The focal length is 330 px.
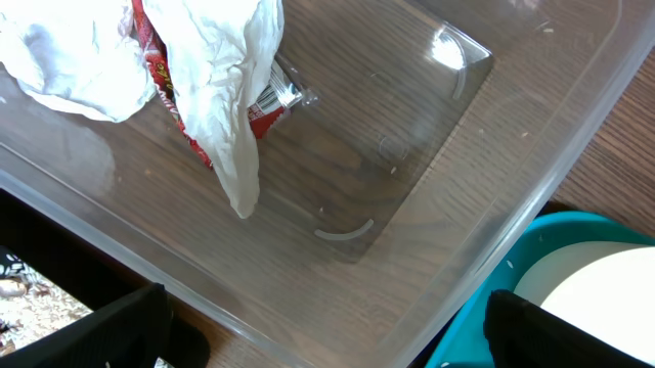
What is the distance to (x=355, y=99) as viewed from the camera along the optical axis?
0.204m

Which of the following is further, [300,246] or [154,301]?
[300,246]

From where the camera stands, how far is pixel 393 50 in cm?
19.8

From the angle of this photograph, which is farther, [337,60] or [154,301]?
[337,60]

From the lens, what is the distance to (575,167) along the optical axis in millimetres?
203

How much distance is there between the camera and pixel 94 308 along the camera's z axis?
21.8 cm

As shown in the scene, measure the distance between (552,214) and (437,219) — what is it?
68 millimetres

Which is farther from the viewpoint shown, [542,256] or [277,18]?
[542,256]

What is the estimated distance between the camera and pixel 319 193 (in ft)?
0.704

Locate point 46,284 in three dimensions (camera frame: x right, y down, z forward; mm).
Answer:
(-195, 69, 226)

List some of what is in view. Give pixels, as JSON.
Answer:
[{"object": "clear tub", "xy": [430, 153]}]

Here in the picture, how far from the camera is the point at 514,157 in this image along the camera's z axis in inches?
8.04

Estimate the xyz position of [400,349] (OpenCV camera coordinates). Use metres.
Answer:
(0.049, 0.114, 0.229)

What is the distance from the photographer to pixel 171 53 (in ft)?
0.540

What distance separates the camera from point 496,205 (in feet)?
0.688

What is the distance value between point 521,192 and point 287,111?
15.5 cm

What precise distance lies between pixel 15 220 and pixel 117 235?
0.225 feet
